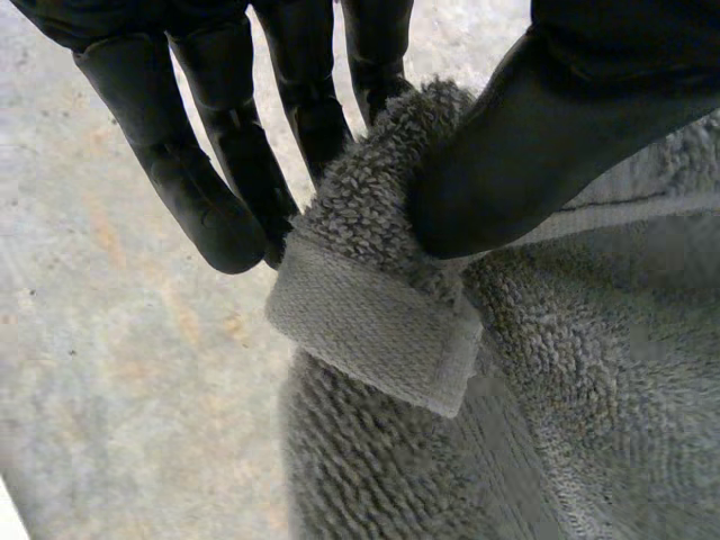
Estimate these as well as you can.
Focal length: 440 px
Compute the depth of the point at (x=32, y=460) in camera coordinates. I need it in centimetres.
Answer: 54.1 centimeters
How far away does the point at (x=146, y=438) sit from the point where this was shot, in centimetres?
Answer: 57.4 centimeters
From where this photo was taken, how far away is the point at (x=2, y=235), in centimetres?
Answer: 56.1 centimeters
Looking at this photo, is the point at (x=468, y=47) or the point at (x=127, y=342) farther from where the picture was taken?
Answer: the point at (x=468, y=47)
